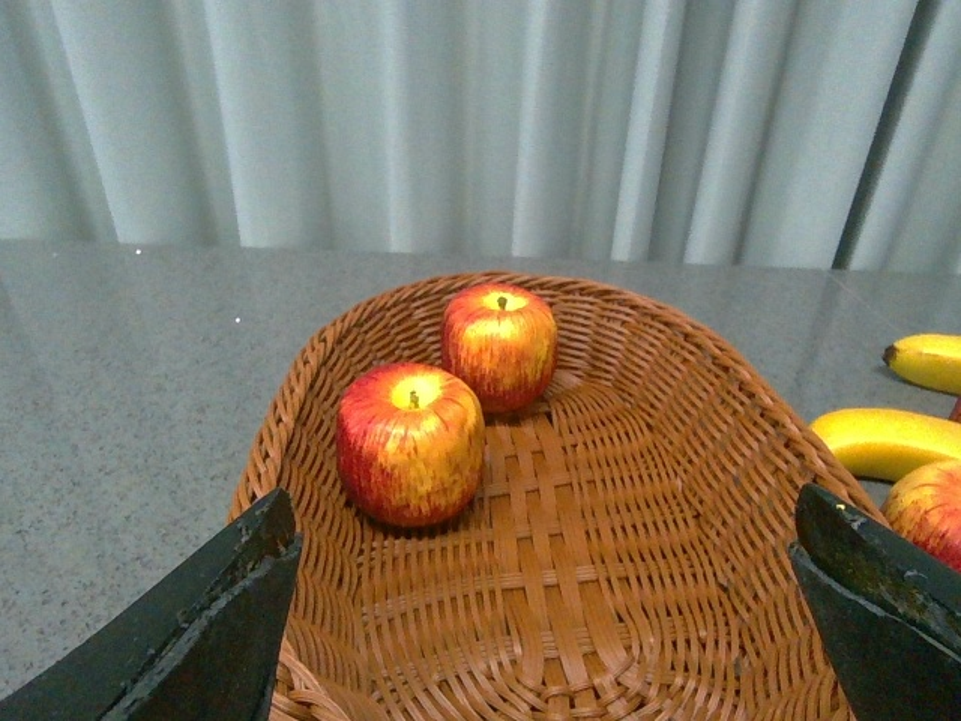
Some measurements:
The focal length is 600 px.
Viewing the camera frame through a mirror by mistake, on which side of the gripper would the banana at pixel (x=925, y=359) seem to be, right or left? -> left
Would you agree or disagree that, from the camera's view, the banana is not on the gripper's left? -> agree
